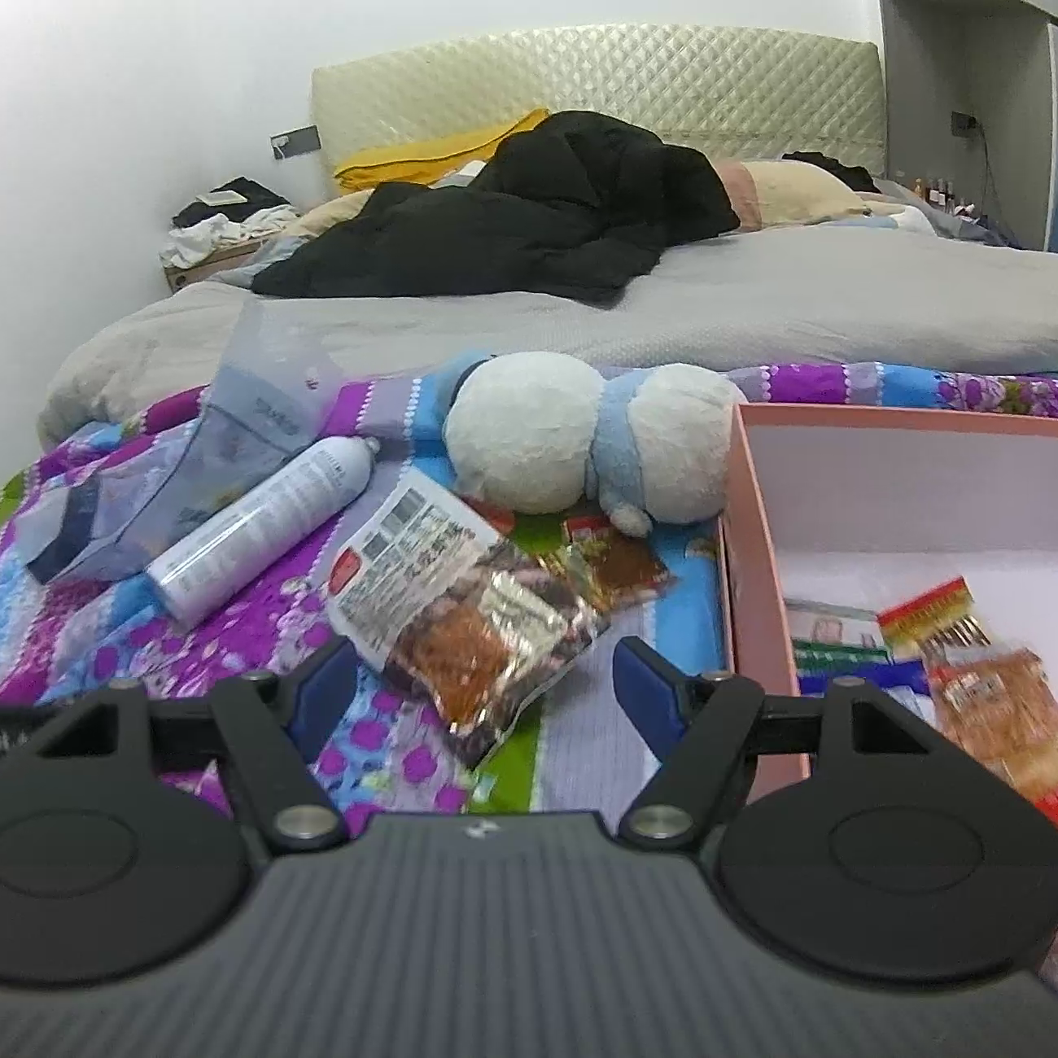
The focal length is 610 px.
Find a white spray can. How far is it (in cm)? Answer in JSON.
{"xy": [211, 563], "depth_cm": 41.2}
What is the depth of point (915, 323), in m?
0.524
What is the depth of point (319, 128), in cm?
164.3
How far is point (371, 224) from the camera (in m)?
0.749
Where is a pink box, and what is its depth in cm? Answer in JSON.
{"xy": [866, 509], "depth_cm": 35.5}
